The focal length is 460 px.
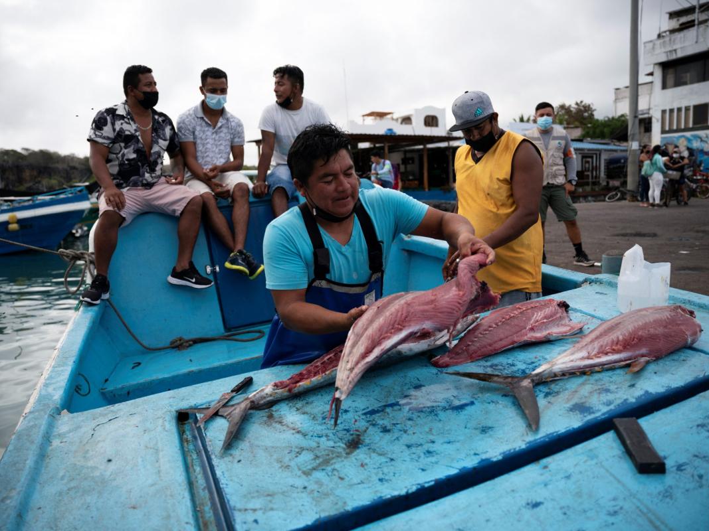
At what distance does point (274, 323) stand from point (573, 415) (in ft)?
5.39

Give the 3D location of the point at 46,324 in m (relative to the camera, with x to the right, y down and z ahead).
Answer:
(-5.95, 1.13, 8.67)

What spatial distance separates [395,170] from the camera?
74.0ft

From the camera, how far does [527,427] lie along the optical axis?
5.37 feet

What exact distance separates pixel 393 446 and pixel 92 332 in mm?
2965

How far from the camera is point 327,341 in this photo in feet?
8.35

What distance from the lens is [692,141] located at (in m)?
29.2

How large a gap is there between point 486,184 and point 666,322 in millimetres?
1523

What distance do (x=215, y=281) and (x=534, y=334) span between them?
3.68 m

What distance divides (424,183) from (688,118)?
63.5 feet

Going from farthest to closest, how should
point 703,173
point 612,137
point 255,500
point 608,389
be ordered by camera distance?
1. point 612,137
2. point 703,173
3. point 608,389
4. point 255,500

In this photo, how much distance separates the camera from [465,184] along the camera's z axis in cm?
353

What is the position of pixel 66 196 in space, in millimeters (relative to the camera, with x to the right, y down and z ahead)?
(-12346, -2976, 19240)

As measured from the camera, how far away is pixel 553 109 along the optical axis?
24.2 feet

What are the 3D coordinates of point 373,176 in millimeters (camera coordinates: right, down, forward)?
(672, -3114, 15994)

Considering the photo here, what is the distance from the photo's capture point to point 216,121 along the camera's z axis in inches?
215

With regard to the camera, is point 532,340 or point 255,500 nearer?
point 255,500

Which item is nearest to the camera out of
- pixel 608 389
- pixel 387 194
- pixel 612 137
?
pixel 608 389

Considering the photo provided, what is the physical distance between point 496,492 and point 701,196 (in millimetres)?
25957

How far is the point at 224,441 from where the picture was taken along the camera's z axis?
1.70 metres

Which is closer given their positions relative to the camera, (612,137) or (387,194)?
(387,194)

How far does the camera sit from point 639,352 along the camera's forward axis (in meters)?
2.06

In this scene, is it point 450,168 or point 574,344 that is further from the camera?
point 450,168
